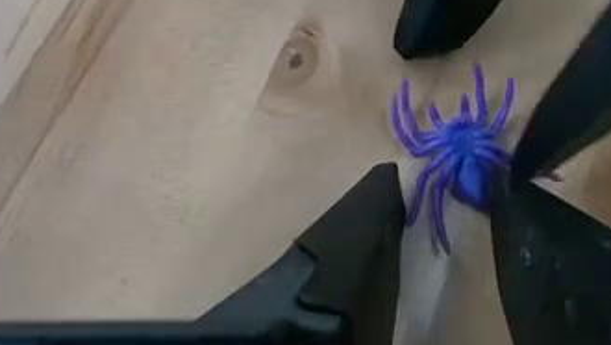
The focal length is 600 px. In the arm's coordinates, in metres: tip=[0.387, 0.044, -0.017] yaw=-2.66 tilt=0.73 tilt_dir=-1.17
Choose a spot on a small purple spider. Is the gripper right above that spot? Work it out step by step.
Small purple spider: pixel (463, 151)
Going straight down, the gripper lands at: (447, 195)
Offset right in the picture ≈ 0.001 m
Offset up in the picture ≈ 0.005 m
Picture right, in the arm's axes = (cos(yaw), sin(yaw)) = (cos(-2.66), sin(-2.66)) = (-0.886, -0.463)
Picture up, in the arm's axes = (-sin(yaw), cos(yaw)) = (0.463, -0.886)
Move = offset right * picture right + offset up * picture up = 0.001 * (-0.886, -0.463) + 0.005 * (0.463, -0.886) = (0.001, -0.005) m
Target = tip + move = (0.387, 0.044) + (0.001, -0.005) = (0.388, 0.039) m
Length of the move = sqrt(0.001^2 + (-0.005)^2) = 0.005 m
Lined up (within 0.02 m)? 0.005 < 0.02, so yes
